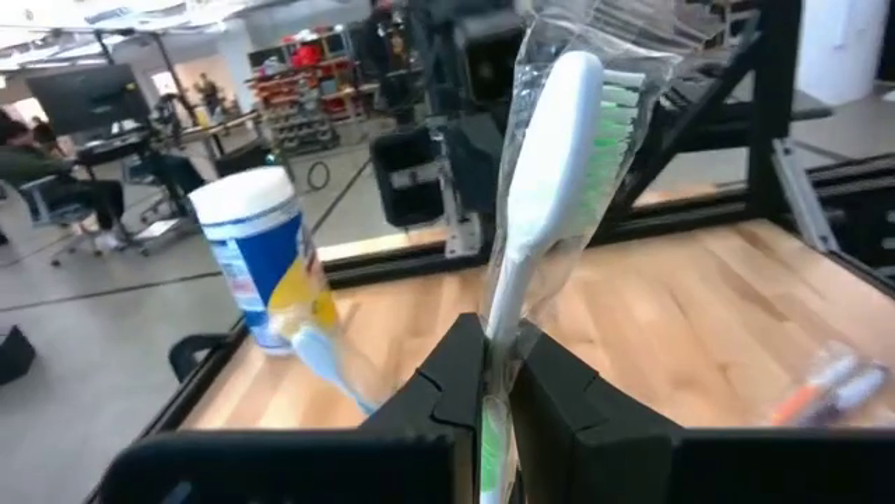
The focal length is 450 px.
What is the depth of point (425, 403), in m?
0.064
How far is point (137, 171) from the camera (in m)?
3.818
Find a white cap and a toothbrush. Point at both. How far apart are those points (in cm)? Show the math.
White cap: at (249, 191), depth ≈ 46.8 cm
Toothbrush: at (574, 151), depth ≈ 7.9 cm
Offset across the image ≈ 23.6 cm
Depth offset = 46.8 - 7.9 = 38.9 cm
Straight-line distance = √(offset across the image² + depth offset²) = √(23.6² + 38.9²) = 45.5 cm
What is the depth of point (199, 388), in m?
0.512
